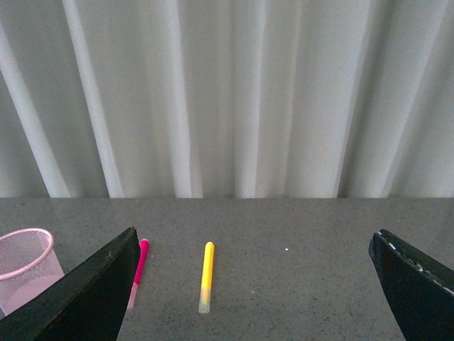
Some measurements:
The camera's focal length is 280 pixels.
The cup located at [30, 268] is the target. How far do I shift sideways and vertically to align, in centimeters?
left by 24.5 / down by 19.7
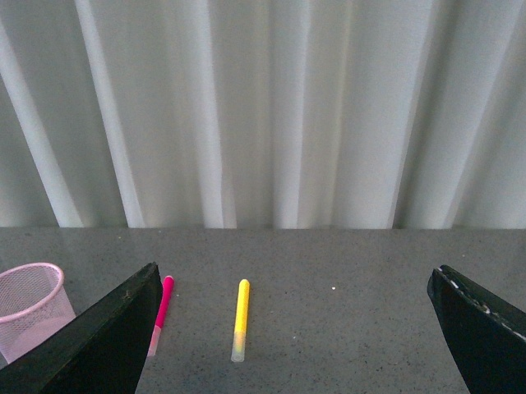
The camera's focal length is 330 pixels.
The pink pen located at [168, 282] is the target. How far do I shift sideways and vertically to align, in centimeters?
left by 15.5 / down by 29.1
